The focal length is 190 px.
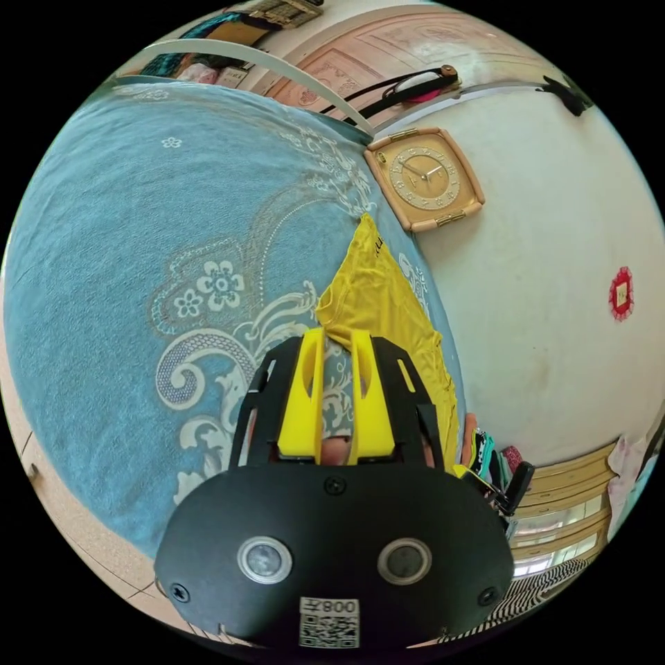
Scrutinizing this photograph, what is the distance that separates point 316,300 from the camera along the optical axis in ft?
0.777

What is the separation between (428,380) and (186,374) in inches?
21.11

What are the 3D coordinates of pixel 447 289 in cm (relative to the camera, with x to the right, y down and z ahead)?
(56.0, -24.1, 86.1)

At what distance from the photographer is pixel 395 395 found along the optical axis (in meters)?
0.081

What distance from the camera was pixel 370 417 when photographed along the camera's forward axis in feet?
0.237

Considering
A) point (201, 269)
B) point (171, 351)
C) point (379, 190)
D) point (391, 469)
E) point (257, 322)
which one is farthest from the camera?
point (379, 190)

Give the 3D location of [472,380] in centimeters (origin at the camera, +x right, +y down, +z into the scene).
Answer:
(83.2, 25.4, 99.4)

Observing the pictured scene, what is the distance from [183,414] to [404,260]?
636 mm

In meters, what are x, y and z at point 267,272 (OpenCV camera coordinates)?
(-0.069, -0.068, 0.188)

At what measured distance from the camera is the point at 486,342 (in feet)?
2.826

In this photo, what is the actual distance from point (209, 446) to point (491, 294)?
1103mm

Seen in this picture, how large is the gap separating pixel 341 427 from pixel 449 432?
24.24 inches

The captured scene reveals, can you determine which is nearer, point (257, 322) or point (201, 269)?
point (201, 269)

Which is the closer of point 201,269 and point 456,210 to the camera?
point 201,269

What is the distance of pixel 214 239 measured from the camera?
0.478ft

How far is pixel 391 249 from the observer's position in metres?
0.499

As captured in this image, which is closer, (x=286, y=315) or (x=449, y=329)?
(x=286, y=315)

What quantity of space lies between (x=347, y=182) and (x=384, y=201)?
26.1 cm

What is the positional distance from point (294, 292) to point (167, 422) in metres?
0.173

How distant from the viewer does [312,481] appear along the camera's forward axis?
4.8 centimetres

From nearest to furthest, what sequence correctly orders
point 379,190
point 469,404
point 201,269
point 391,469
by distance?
point 391,469
point 201,269
point 379,190
point 469,404

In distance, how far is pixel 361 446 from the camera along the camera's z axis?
0.207 feet

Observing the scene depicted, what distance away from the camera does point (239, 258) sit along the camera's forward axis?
0.165m
